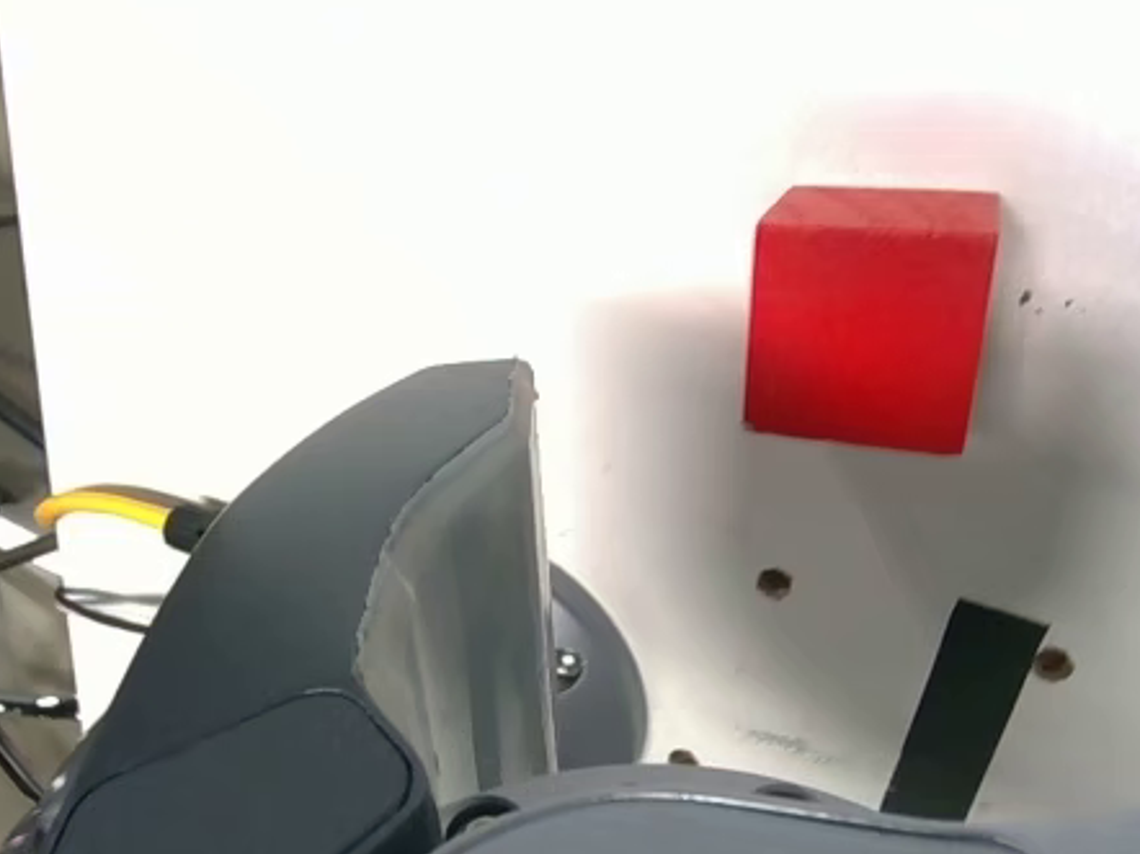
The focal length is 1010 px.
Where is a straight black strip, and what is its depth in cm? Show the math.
Position in the image: (983, 656)
Edge pixels: (921, 701), (1002, 732)
Span in pixels = √((1002 - 921)² + (732 - 701)²) = 87 px
Physical span ≈ 2.0 cm
Distance from the camera = focal length · physical span / span in pixels = 1010 · 2.0 / 87 = 23.2 cm
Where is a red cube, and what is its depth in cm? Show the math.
Position in the image: (870, 279)
Edge pixels: (753, 304), (984, 325)
Span in pixels = √((984 - 753)² + (325 - 304)²) = 232 px
Physical span ≈ 3.9 cm
Distance from the camera = focal length · physical span / span in pixels = 1010 · 3.9 / 232 = 17.0 cm
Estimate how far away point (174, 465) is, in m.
0.313
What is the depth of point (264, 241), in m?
0.265
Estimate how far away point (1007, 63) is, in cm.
18.5
